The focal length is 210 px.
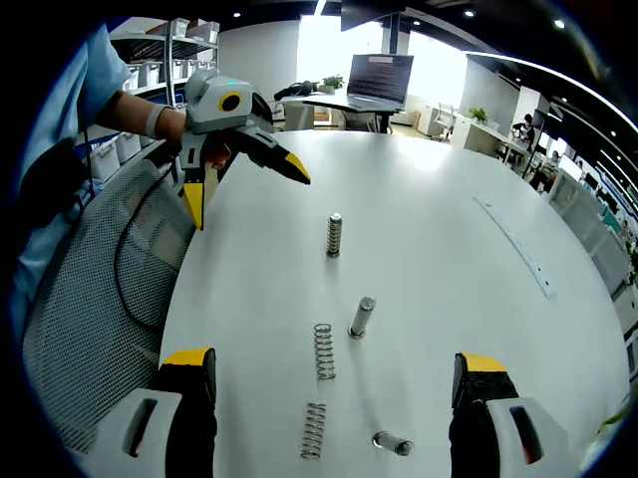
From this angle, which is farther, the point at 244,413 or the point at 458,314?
the point at 458,314

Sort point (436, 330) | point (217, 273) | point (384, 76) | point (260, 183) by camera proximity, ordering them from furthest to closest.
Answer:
point (384, 76), point (260, 183), point (217, 273), point (436, 330)

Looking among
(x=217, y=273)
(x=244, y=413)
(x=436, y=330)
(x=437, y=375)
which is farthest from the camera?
(x=217, y=273)

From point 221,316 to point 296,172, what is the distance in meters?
0.194

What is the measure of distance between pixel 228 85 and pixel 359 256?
0.261 m

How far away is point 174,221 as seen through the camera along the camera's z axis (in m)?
0.274

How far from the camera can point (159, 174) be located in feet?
0.781

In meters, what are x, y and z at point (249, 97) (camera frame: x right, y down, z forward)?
(-0.091, -0.183, 0.183)

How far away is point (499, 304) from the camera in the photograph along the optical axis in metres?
0.216

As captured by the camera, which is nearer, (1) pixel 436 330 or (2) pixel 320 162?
(1) pixel 436 330

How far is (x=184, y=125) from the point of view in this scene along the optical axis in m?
0.188

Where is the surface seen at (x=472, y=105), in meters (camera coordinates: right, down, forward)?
(3.163, -3.291, 2.957)

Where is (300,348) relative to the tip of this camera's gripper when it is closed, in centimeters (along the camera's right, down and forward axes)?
(-3.0, 2.7, 5.9)

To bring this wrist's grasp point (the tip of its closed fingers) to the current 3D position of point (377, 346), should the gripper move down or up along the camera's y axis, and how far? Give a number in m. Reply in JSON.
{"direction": "down", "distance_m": 0.027}

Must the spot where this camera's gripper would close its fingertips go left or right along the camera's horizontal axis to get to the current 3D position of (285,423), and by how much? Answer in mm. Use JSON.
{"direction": "left", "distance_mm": 40}

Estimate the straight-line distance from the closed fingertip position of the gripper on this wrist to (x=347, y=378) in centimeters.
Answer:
6.5

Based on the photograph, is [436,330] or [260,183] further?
[260,183]

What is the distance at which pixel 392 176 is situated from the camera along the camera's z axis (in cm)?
42.7

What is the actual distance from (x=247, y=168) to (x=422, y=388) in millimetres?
508

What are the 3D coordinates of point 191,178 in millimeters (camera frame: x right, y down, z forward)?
(-136, -75, 169)

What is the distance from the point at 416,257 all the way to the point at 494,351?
16.6 cm

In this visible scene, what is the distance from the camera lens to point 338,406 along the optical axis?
14.7cm

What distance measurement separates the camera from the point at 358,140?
0.597 meters

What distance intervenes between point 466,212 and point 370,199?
20.6cm

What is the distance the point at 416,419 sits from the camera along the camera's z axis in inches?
5.30

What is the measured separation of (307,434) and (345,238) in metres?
0.237

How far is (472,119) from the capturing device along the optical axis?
9.166 ft
